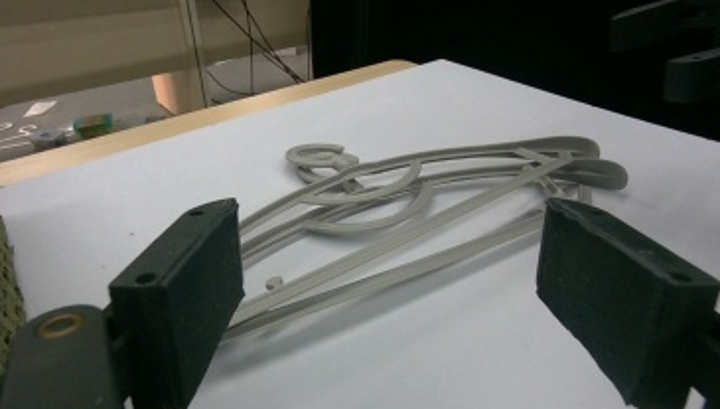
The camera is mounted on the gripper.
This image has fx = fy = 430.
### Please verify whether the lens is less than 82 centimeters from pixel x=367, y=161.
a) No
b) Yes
b

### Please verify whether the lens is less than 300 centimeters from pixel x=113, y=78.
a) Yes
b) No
a

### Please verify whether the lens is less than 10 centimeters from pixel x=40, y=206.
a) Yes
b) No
b

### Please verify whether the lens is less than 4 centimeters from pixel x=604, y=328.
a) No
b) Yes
a

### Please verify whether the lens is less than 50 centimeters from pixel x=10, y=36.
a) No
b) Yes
a

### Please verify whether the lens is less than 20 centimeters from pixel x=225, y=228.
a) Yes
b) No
a

